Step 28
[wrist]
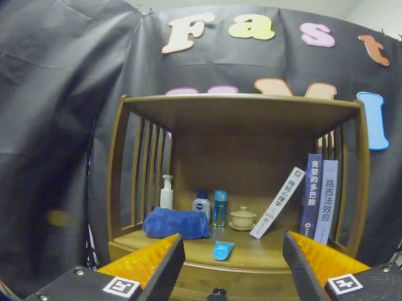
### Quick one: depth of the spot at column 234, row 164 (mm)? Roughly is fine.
Approximately 688 mm.

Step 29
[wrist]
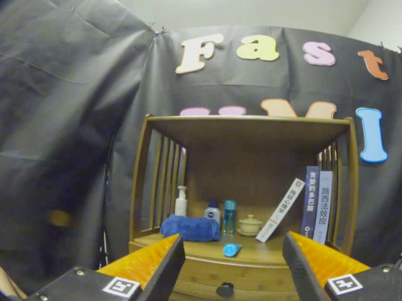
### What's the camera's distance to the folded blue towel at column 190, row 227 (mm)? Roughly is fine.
Approximately 519 mm.

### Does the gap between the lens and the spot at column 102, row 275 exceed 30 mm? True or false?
True.

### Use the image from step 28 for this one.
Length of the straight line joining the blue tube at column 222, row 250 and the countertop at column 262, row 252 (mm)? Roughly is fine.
Approximately 111 mm.

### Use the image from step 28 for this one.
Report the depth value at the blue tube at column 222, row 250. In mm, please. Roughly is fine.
Approximately 345 mm.

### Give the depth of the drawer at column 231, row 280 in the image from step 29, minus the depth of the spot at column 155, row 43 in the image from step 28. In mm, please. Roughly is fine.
-667 mm.

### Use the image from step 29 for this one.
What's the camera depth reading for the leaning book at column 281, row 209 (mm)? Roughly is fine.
Approximately 519 mm.

